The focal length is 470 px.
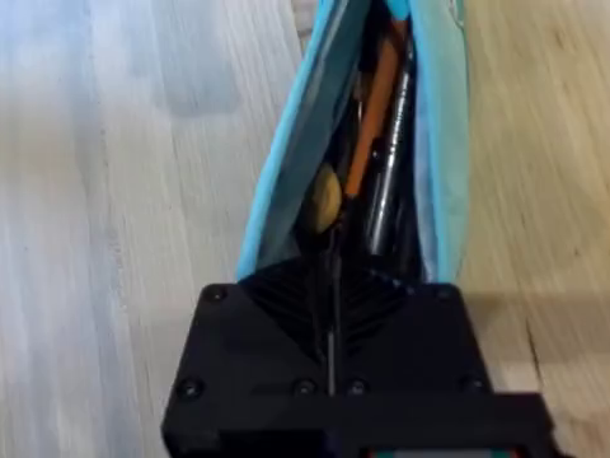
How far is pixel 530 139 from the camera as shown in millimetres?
253

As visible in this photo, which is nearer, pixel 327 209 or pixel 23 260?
pixel 327 209

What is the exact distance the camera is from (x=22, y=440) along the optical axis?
296 millimetres

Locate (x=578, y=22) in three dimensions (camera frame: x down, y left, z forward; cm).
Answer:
(-11.7, -15.5, 25.4)

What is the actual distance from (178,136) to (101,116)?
0.188 feet

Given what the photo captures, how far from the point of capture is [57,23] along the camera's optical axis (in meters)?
0.325

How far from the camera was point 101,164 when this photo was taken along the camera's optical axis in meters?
0.306

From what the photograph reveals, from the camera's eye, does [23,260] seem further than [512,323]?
Yes

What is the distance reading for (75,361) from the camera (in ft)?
0.965

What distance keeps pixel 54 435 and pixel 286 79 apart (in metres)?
0.259

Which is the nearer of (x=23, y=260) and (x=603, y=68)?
(x=603, y=68)

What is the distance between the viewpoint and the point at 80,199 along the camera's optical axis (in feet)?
1.005

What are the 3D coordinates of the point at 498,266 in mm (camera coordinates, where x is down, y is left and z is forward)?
(20, -106, 249)

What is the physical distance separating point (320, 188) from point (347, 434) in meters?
0.156

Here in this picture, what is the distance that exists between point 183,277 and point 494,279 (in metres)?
0.180

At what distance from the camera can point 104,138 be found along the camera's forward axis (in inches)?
12.11

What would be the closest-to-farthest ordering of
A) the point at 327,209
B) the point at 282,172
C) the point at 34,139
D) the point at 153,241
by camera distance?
1. the point at 282,172
2. the point at 327,209
3. the point at 153,241
4. the point at 34,139

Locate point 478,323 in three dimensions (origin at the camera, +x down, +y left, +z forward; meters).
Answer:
(0.051, -0.094, 0.248)

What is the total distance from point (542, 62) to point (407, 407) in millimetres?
236

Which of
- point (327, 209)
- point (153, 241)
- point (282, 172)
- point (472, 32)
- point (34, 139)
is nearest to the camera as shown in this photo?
point (282, 172)

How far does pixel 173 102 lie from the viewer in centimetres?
30.1

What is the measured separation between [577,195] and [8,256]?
0.349m

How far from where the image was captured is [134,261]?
0.294 m
